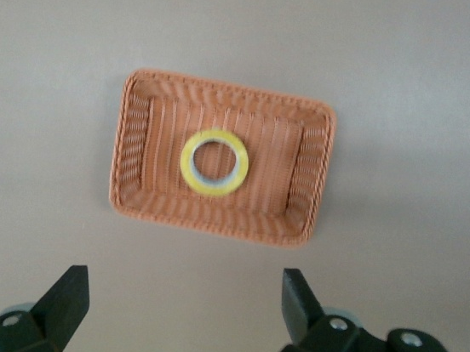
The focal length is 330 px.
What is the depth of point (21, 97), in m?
0.596
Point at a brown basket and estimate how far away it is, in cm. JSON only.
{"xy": [286, 132], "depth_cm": 58.3}
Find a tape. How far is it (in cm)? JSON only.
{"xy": [203, 185], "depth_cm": 57.6}
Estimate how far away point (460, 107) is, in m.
0.570
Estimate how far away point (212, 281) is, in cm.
62.9
